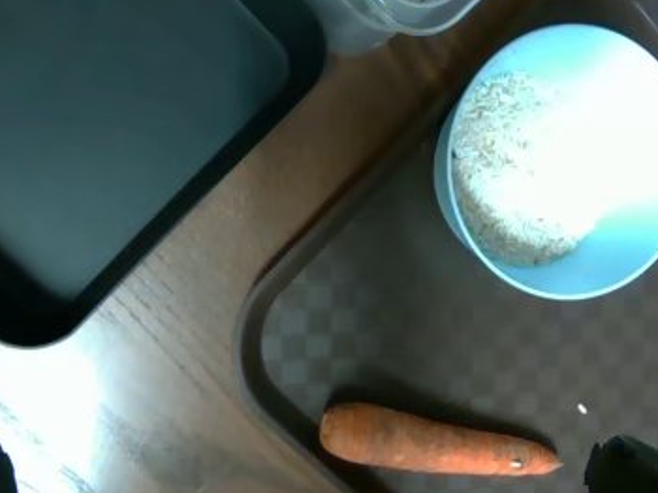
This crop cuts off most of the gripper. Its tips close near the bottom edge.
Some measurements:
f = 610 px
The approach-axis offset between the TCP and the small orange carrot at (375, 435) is 6 in.
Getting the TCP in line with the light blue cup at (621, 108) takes 6 in right and 0 in up.
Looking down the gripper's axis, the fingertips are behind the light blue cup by 9 in.
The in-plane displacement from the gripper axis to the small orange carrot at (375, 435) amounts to 1 in right and 5 in down.
